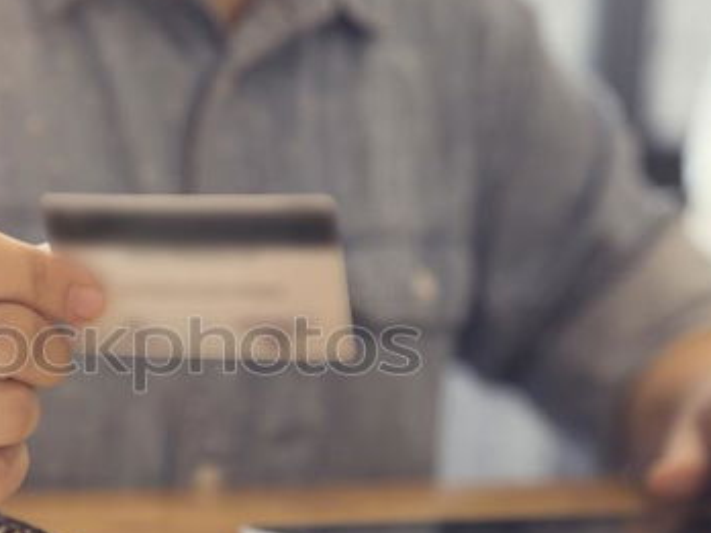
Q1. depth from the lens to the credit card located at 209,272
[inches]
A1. 27.6 inches

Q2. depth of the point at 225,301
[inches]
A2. 28.0 inches

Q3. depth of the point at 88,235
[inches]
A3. 26.1 inches

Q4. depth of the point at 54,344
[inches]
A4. 25.8 inches

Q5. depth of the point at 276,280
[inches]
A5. 27.9 inches

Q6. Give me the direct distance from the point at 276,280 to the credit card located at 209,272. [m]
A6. 0.021 metres

